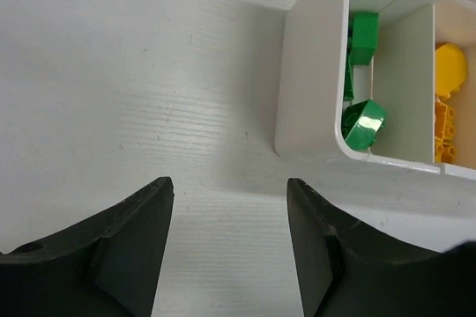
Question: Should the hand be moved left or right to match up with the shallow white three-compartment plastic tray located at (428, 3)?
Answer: I'd say right.

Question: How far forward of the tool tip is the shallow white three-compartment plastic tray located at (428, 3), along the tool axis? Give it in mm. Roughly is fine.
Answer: Still 165 mm.

